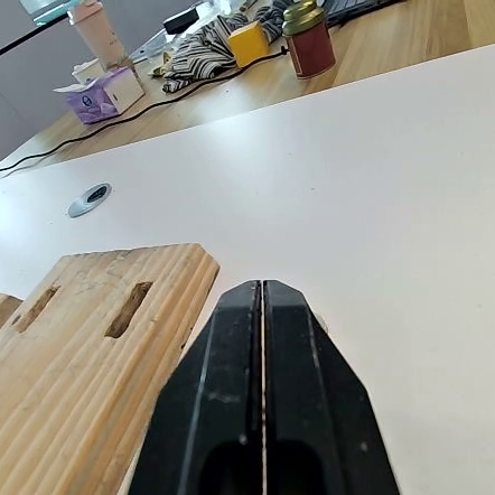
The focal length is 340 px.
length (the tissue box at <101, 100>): 15.5 centimetres
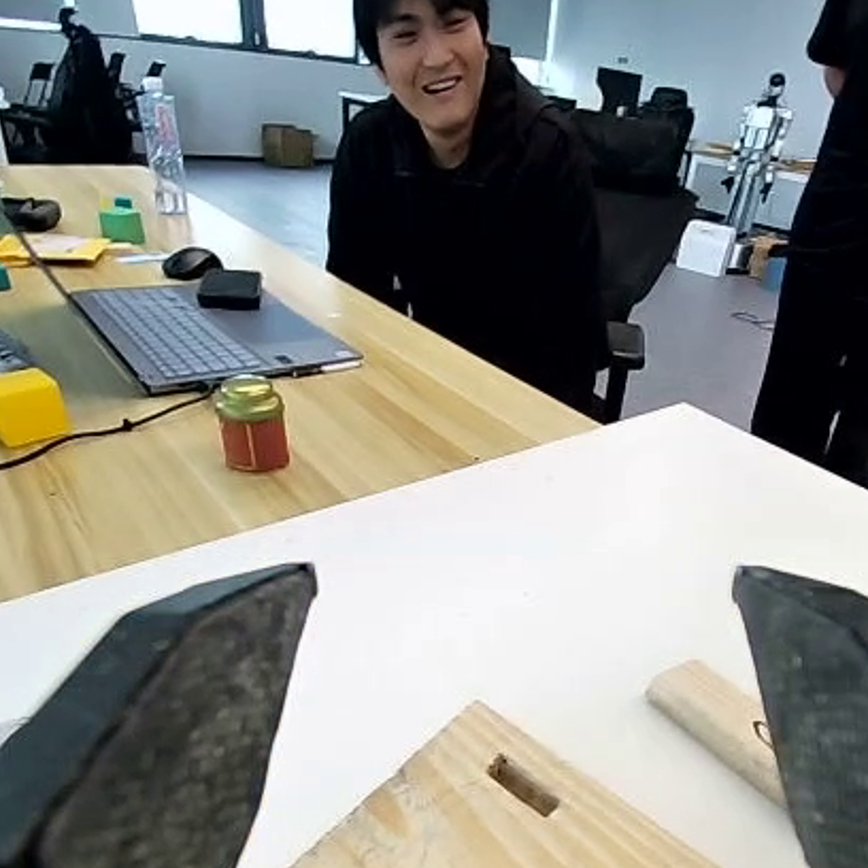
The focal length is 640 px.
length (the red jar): 7.8 centimetres
